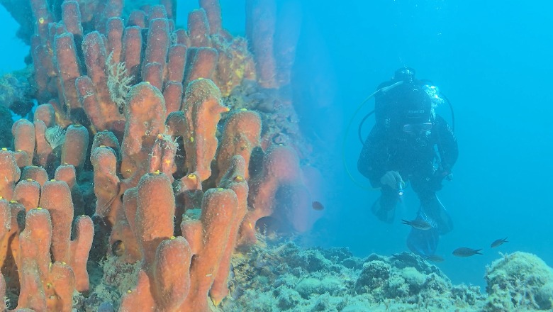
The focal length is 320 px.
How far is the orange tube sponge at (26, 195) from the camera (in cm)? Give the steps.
Opposite edges: (27, 179), (27, 212)
Physical size ≈ 21.3 cm
Apparent size = 212 - 179 = 33 px
Distance = focal length × physical size / apparent size = 320 × 21.3 / 33 = 206.5 cm
